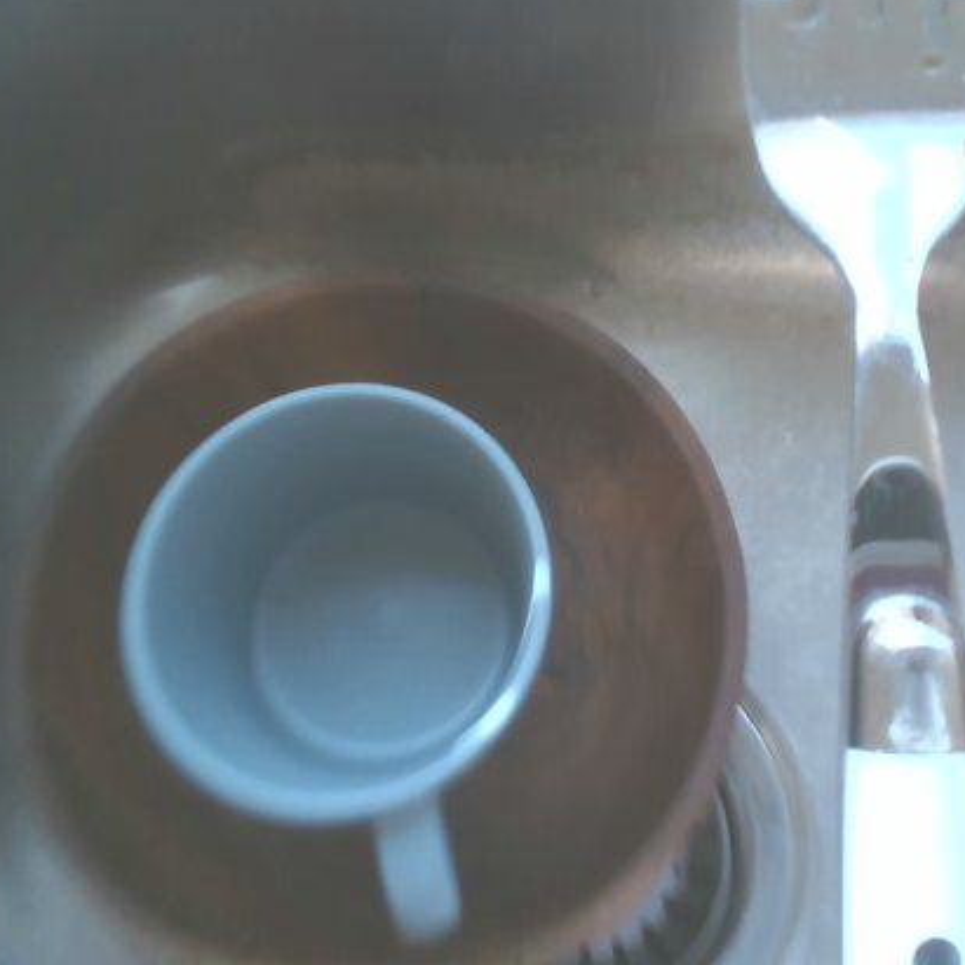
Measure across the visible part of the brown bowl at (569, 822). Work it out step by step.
Actual span ≈ 16.3 cm
Edges: (27, 622), (745, 622)
Span in the image = 745 − 27 = 718 px
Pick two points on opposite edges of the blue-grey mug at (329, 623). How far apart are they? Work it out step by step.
Actual span ≈ 9.2 cm
Edges: (269, 818), (403, 390)
Span in the image = √((403 − 269)² + (818 − 390)²) = 448 px
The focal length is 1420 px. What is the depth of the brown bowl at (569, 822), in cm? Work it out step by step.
Depth = focal length × actual span / span in the image = 1420 × 16.3 / 718 = 32.2 cm
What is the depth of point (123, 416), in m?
0.34
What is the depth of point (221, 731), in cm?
30.3
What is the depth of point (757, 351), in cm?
39.7
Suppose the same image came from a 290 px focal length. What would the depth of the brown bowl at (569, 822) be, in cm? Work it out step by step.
Depth = focal length × actual span / span in the image = 290 × 16.3 / 718 = 6.6 cm
